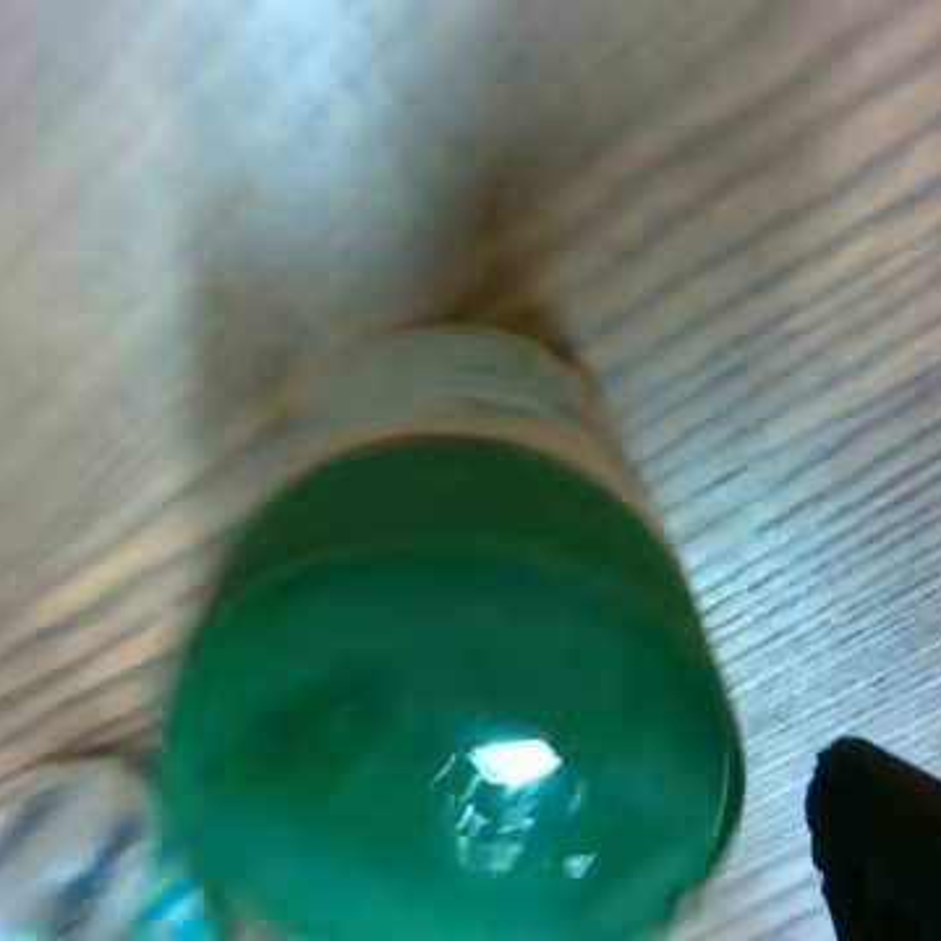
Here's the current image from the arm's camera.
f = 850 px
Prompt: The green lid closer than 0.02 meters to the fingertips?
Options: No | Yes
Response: Yes

